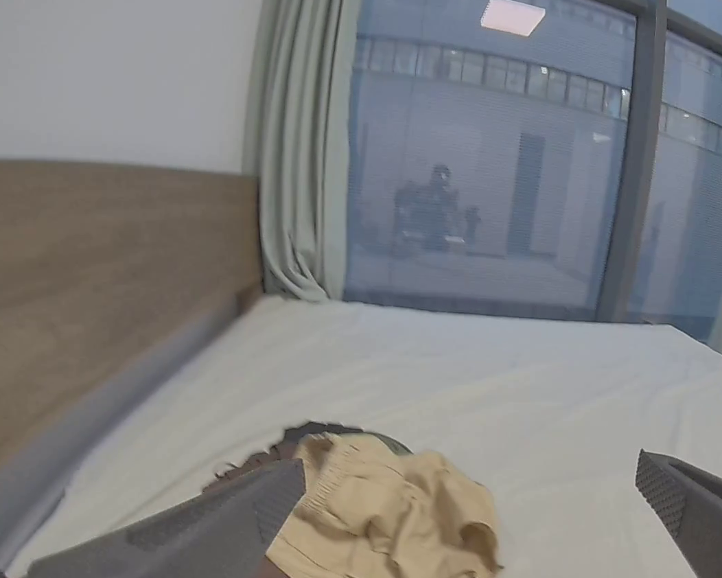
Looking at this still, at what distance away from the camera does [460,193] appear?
57.66 inches

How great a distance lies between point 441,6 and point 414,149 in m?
0.659

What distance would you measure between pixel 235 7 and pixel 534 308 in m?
1.723

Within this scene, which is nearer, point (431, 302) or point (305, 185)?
point (305, 185)

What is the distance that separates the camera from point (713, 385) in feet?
2.512

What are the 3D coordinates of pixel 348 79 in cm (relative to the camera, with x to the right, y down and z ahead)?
(-7.9, -77.8, 125.0)

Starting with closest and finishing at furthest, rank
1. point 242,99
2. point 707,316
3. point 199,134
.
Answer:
point 199,134 < point 242,99 < point 707,316

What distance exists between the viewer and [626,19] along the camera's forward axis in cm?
114.9

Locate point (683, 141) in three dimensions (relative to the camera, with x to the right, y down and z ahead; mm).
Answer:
(1507, -742, 1176)

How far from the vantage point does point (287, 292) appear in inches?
55.77

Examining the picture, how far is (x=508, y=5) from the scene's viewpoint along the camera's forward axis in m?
1.223

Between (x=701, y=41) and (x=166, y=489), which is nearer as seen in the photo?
(x=166, y=489)

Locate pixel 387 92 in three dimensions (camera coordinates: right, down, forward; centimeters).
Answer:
(7.6, -81.4, 138.1)

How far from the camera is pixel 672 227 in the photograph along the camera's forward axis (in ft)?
4.207

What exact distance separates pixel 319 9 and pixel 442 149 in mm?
737

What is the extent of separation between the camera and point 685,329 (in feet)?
4.535

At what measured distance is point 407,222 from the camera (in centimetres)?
151.5

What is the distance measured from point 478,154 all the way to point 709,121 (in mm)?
1276

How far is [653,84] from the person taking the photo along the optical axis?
110.2 cm

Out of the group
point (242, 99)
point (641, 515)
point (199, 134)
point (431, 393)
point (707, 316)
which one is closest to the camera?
point (641, 515)

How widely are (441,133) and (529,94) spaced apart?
442mm

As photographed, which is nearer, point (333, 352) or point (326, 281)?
point (333, 352)

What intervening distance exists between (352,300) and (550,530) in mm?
1278
